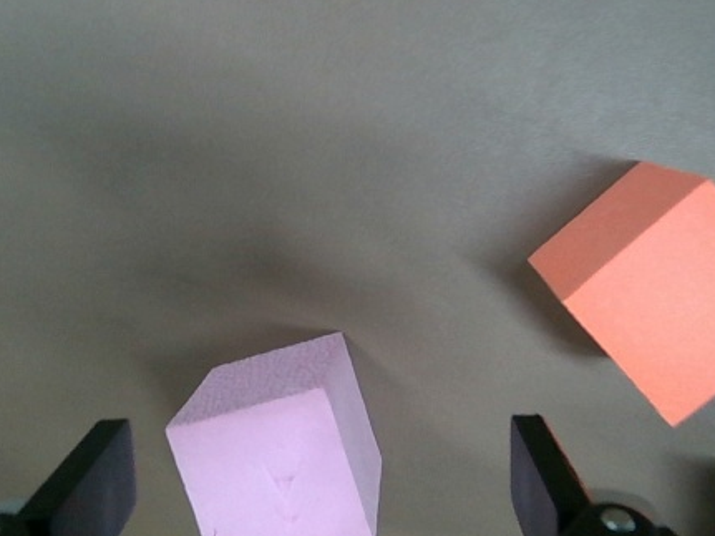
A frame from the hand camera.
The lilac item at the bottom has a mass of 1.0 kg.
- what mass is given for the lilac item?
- 1.0 kg
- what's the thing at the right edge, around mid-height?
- an orange block
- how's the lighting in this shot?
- dim and uneven, soft shadows
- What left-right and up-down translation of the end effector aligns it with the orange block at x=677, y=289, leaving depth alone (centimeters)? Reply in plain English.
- About 11.3 cm right and 2.2 cm up.
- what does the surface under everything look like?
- plain greyish, matte surface
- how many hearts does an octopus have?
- An octopus has three hearts.
